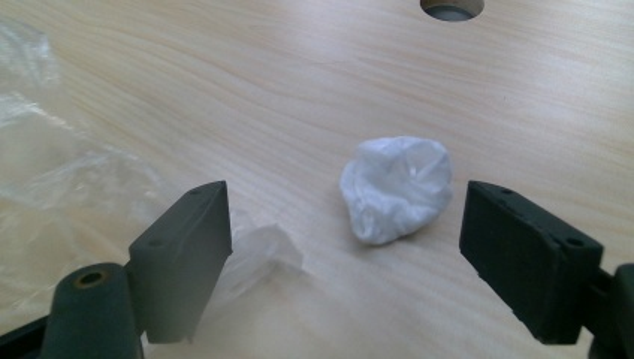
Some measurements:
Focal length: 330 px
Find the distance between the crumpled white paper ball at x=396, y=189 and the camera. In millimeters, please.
Roughly 159 mm.
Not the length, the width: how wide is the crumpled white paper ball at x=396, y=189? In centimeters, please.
Roughly 5.2 cm.
